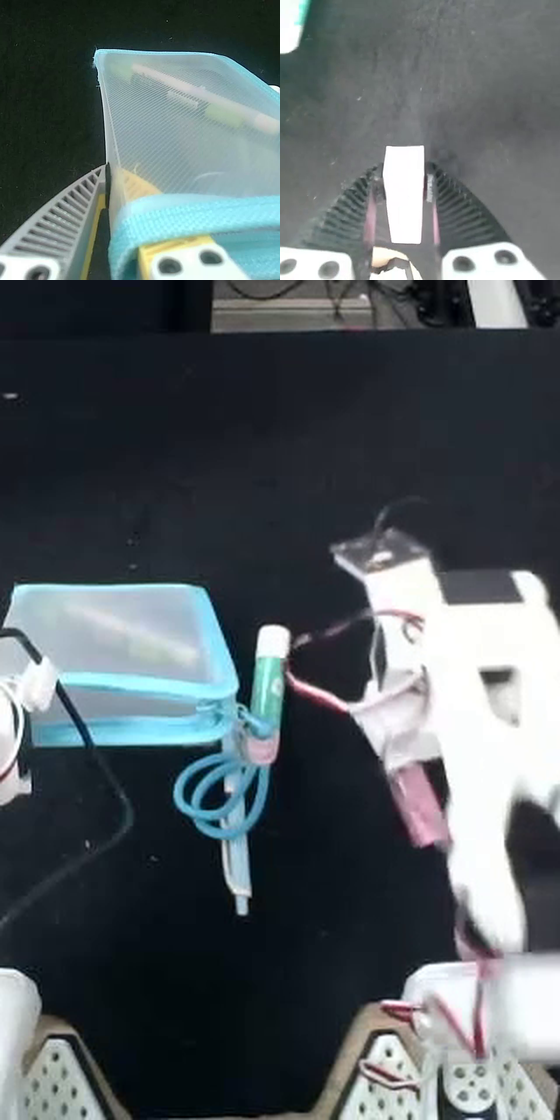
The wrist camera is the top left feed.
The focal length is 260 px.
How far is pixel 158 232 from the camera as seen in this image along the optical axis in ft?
0.274

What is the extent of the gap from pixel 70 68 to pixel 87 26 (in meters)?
0.056

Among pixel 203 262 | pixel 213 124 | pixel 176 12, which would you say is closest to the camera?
pixel 203 262

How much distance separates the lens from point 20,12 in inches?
12.06

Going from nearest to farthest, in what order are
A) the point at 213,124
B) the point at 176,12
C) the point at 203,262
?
1. the point at 203,262
2. the point at 213,124
3. the point at 176,12

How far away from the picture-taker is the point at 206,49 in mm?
308

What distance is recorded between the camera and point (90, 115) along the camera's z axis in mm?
284

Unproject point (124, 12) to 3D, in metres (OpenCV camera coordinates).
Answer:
(-0.019, -0.152, 0.316)

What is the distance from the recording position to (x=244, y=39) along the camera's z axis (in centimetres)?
31.3

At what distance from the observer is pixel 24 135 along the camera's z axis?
0.900 ft

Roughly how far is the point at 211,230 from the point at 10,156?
9.38 inches

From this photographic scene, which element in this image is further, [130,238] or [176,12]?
[176,12]

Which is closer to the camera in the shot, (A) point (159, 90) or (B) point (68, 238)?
(B) point (68, 238)

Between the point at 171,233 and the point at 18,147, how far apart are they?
0.757ft

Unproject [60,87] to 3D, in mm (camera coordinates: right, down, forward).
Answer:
(-87, -57, 290)

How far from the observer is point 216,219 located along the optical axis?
0.090m

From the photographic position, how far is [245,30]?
0.316 meters

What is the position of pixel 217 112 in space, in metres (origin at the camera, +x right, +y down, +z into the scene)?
(0.070, -0.025, 0.241)

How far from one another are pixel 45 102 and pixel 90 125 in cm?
5.6

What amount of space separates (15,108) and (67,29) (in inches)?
4.34

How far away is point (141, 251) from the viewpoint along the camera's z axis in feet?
0.260

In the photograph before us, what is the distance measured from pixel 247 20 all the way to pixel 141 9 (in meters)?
0.127

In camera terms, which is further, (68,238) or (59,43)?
(59,43)
